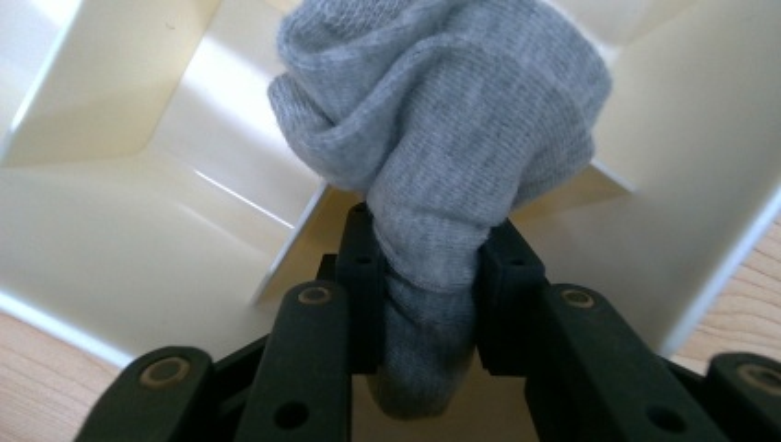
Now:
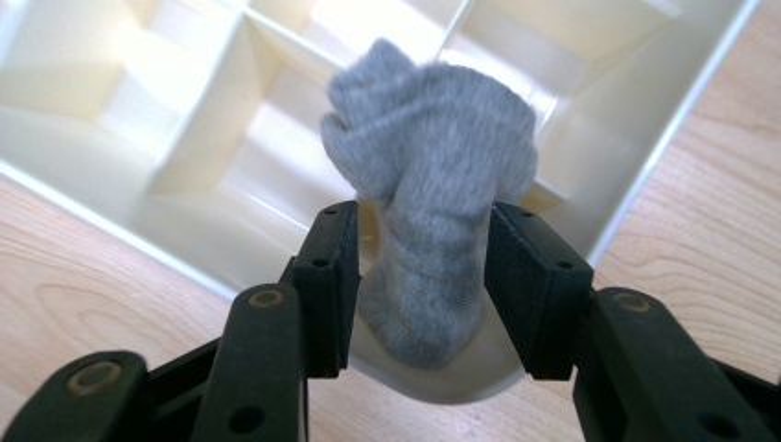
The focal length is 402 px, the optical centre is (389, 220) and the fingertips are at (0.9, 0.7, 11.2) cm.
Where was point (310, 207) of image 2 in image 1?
[277, 187]
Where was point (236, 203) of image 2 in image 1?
[175, 180]
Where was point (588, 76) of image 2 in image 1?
[651, 13]
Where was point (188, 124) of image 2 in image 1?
[57, 60]
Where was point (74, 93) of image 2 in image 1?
out of view
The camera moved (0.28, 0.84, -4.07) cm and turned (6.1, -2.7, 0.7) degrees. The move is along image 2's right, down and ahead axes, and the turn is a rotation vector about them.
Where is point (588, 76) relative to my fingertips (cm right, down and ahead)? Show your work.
In image 1: (651, 13)
Lens distortion: small
Corrected for the turn = (651, 13) rotated by (-6.1, 2.7, -0.7) degrees = (663, 56)
Disparity in x = 663 - 588 = 75 px
Pixels from centre = 663 - 389 = 274 px
Depth = (focal length · move right - pixels from centre · move ahead) / disparity = (402 · 0.28 - 274 · (-4.07)) / 75 = (112.56 - (-1115.18)) / 75 = 1227.74 / 75 = 16.4 cm
Right of the camera = (x - centre x) · depth / focal length = (588 - 389) · 16.4 / 402 = 8.1 cm
Down from the camera = (y - centre y) · depth / focal length = (76 - 220) · 16.4 / 402 = -5.9 cm
From the fingertips = (right, down, depth) - fingertips = (8.1, -5.9, 16.4) - (0.9, 0.7, 11.2) = (7.2, -6.6, 5.2) cm
Between the fingers? no
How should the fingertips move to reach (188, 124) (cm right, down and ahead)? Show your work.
In image 1: (57, 60)
Lens distortion: small
Corrected for the turn = (57, 60) rotated by (-6.1, 2.7, -0.7) degrees = (97, 116)
Disparity in x = 97 - 188 = -91 px
Pixels from centre = 97 - 389 = -292 px
Depth = (focal length · move right - pixels from centre · move ahead) / disparity = (402 · 0.28 - (-292) · (-4.07)) / (-91) = (112.56 - 1188.44) / (-91) = -1075.88 / (-91) = 11.8 cm
Right of the camera = (x - centre x) · depth / focal length = (188 - 389) · 11.8 / 402 = -5.9 cm
Down from the camera = (y - centre y) · depth / focal length = (124 - 220) · 11.8 / 402 = -2.8 cm
From the fingertips = (right, down, depth) - fingertips = (-5.9, -2.8, 11.8) - (0.9, 0.7, 11.2) = (-6.8, -3.5, 0.6) cm
Between the fingers? no
